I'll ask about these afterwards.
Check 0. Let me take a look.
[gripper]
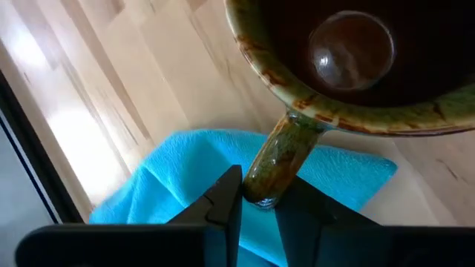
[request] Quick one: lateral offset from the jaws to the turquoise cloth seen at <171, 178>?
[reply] Approximately 6.1 centimeters left.
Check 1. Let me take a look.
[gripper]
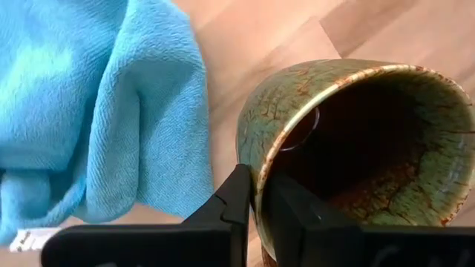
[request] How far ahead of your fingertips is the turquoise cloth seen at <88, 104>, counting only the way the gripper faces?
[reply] Approx. 6.2 centimeters.
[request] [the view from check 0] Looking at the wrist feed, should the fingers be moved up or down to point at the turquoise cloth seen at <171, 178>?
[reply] I'd say down.
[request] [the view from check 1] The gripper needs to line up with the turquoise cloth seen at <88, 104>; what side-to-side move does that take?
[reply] Best guess: 11.2 centimeters left.
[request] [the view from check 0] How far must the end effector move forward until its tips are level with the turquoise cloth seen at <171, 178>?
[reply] 6.1 centimeters or so.
